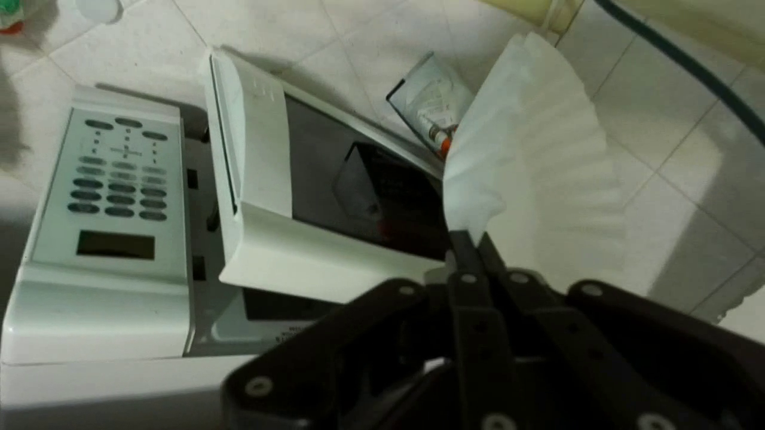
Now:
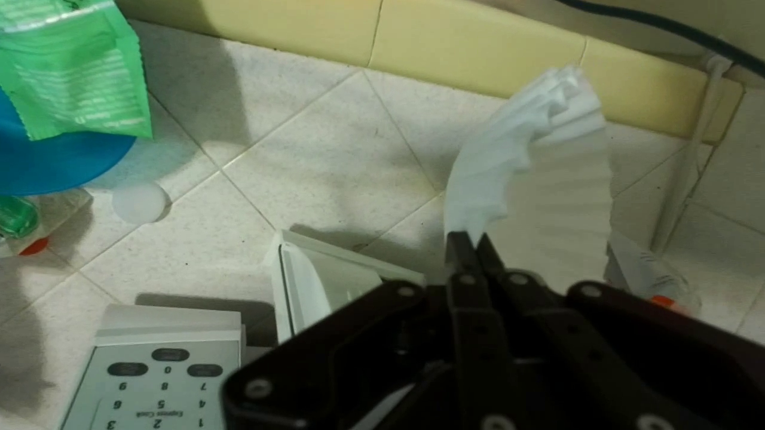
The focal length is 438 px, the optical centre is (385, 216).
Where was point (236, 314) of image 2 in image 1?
[177, 109]
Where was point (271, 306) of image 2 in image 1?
[204, 110]
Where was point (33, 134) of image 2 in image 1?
out of view
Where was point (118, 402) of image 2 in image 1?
[96, 141]
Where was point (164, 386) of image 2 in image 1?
[126, 138]
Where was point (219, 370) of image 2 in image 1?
[165, 138]
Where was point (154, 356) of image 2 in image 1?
[117, 121]
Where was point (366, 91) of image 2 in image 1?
out of view
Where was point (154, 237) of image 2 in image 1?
[109, 37]
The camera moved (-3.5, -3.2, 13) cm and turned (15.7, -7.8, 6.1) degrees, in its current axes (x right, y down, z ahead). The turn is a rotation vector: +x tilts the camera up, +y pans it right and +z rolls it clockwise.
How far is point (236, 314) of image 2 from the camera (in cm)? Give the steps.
Match in image 1: (177, 109)
Lens distortion: small
Without the rotation = (177, 109) rotated by (-15.7, 7.8, -6.1) degrees = (247, 251)
Parallax in y = 251 - 314 = -63 px
Pixels from centre = 251 - 216 = 35 px
Depth = (focal length × move down - pixels from centre × move ahead) / parallax = (438 × (-3.2) - 35 × 13) / (-63) = (-1401.6 - 455) / (-63) = -1856.6 / (-63) = 29.5 cm
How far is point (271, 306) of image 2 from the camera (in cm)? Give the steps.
Match in image 1: (204, 110)
Lens distortion: small
Without the rotation = (204, 110) rotated by (-15.7, 7.8, -6.1) degrees = (270, 249)
Parallax in y = 249 - 306 = -57 px
Pixels from centre = 249 - 216 = 33 px
Depth = (focal length × move down - pixels from centre × move ahead) / parallax = (438 × (-3.2) - 33 × 13) / (-57) = (-1401.6 - 429) / (-57) = -1830.6 / (-57) = 32.1 cm
